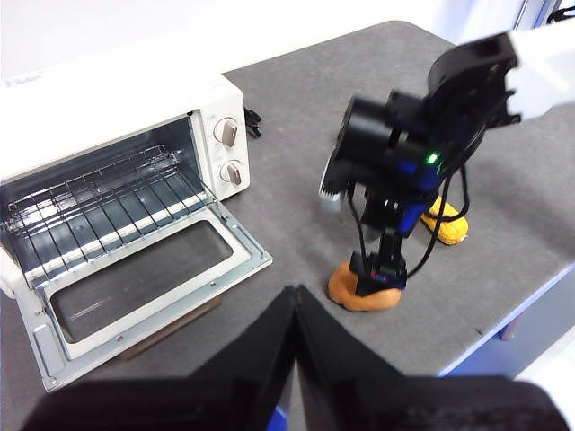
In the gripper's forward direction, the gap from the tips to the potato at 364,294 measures 34.4 centimeters.
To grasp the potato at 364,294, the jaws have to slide right.
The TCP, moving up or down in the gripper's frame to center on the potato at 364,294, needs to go 20.4 centimeters down.
